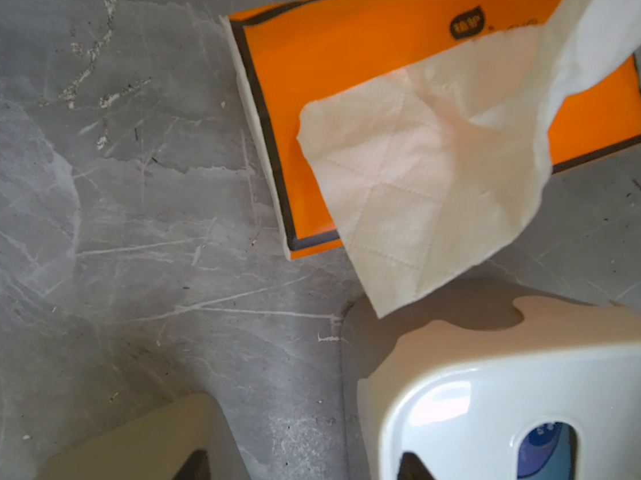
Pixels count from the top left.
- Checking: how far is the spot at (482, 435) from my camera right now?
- 5.7 inches
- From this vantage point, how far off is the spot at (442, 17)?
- 5.4 inches
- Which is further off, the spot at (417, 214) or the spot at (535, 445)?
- The spot at (535, 445)
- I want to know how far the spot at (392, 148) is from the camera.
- 4.8 inches
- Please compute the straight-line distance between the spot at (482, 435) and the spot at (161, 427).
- 6.2 inches
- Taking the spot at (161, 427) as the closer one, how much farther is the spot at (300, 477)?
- 1.4 inches
